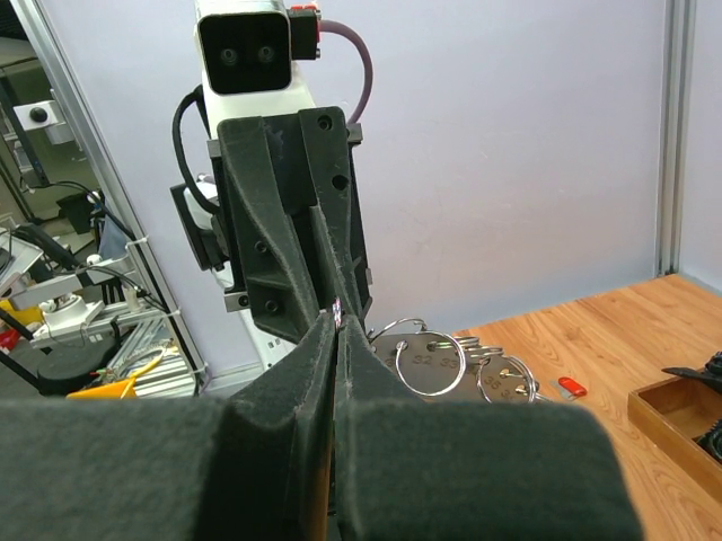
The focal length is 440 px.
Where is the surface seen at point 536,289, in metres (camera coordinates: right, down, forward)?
(0.384, 0.046, 0.939)

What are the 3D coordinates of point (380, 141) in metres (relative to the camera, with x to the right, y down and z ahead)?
(0.042, -0.228, 0.792)

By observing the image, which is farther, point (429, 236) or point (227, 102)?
point (429, 236)

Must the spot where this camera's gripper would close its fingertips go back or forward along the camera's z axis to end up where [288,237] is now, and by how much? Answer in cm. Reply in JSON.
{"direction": "forward", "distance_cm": 3.5}

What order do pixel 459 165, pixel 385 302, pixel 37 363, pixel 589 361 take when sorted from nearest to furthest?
pixel 589 361 < pixel 459 165 < pixel 385 302 < pixel 37 363

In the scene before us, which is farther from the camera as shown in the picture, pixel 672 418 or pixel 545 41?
pixel 545 41

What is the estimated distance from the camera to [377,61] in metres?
0.739

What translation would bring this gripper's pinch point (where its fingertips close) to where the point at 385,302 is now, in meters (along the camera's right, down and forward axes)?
(0.064, 0.053, 0.770)

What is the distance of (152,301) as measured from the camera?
33.50 inches

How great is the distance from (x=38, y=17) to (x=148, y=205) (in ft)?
1.019

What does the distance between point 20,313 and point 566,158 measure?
2012 millimetres

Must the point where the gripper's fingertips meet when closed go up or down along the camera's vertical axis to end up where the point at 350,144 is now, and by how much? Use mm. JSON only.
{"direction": "up", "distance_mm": 84}

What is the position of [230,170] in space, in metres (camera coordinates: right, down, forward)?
(-0.057, -0.044, 0.199)

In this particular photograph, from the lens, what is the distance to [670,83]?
0.788 meters

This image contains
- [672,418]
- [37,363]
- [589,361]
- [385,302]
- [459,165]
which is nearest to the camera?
[672,418]

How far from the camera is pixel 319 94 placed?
2.446ft

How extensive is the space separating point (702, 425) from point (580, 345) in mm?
218

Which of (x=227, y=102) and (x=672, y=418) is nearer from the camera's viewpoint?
(x=227, y=102)

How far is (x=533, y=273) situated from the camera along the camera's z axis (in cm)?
92.4

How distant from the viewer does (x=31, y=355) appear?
1739 millimetres

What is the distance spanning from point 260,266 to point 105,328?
1.303m

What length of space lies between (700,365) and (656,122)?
18.08 inches

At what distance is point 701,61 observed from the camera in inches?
29.08

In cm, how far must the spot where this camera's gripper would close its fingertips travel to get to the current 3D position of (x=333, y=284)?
2.3

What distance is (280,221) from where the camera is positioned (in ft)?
0.618

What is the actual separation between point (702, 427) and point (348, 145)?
0.627 metres

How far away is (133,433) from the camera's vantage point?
0.104ft
